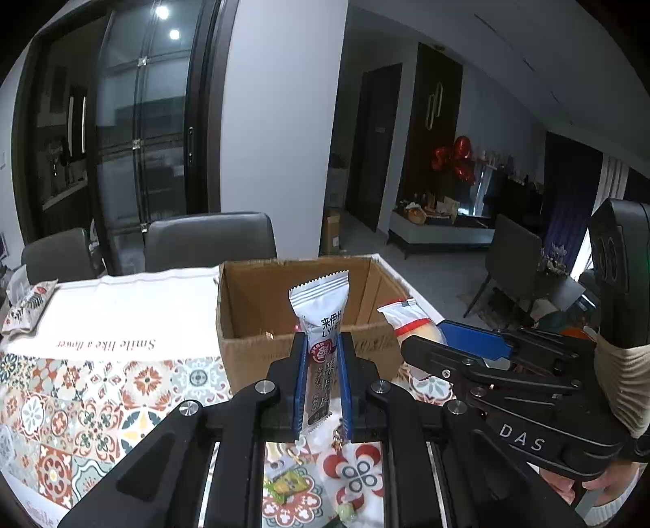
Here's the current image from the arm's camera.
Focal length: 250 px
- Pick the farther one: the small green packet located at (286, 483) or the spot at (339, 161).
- the spot at (339, 161)
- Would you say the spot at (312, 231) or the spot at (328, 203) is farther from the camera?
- the spot at (328, 203)
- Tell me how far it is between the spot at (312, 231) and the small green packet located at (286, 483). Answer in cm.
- 139 centimeters
